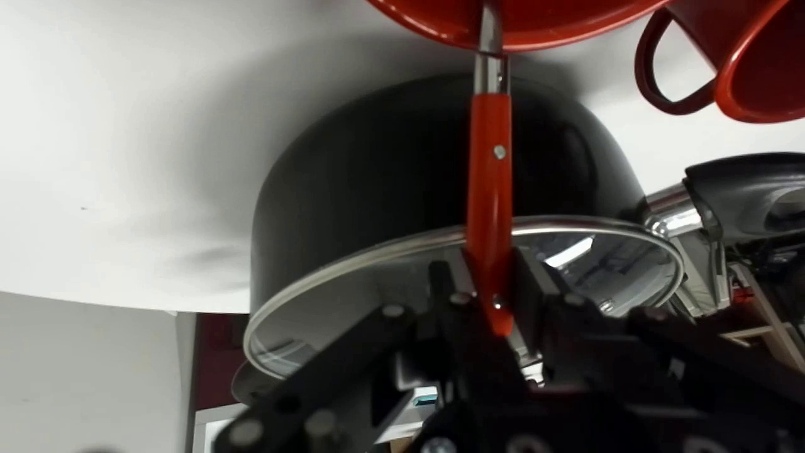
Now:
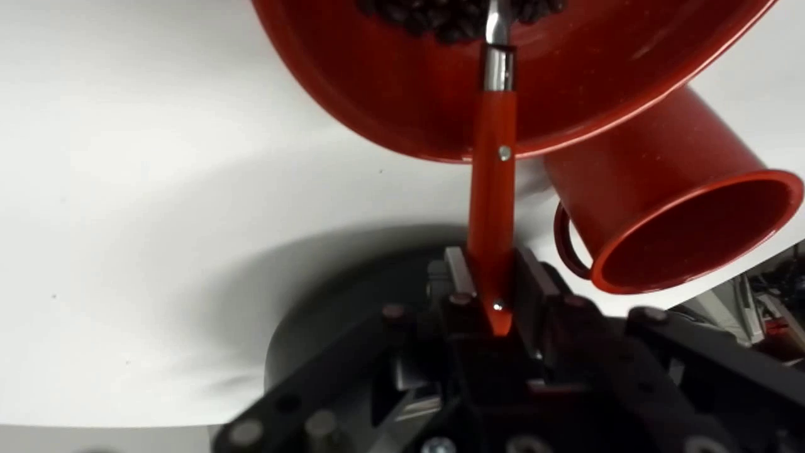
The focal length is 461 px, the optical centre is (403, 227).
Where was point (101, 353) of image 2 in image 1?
[44, 186]
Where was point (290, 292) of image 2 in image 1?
[289, 126]
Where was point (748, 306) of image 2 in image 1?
[721, 273]
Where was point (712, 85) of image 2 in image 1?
out of view
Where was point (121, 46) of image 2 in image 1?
out of view
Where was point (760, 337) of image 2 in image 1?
[726, 304]
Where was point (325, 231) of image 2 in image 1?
[345, 24]
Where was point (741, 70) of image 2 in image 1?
out of view
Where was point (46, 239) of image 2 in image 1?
out of view
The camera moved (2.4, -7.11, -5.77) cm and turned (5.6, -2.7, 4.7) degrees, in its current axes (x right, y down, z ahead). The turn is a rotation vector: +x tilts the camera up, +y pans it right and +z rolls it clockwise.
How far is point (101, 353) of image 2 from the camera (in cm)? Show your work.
Same point in image 1: (44, 186)
Lens distortion: small
Corrected for the turn = (44, 186) rotated by (-5.6, 2.7, -4.7) degrees = (78, 259)
Parallax in y = 259 - 353 = -94 px
Pixels from centre = 259 - 227 = 32 px
Depth = (focal length * move down - pixels from centre * move ahead) / parallax = (461 * (-7.11) - 32 * (-5.77)) / (-94) = (-3277.71 - (-184.64)) / (-94) = -3093.07 / (-94) = 32.9 cm
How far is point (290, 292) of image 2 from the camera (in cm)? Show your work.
Same point in image 1: (289, 126)
Lens distortion: small
Corrected for the turn = (289, 126) rotated by (-5.6, 2.7, -4.7) degrees = (308, 182)
Parallax in y = 182 - 292 = -110 px
Pixels from centre = 182 - 227 = -45 px
Depth = (focal length * move down - pixels from centre * move ahead) / parallax = (461 * (-7.11) - (-45) * (-5.77)) / (-110) = (-3277.71 - 259.65) / (-110) = -3537.36 / (-110) = 32.2 cm
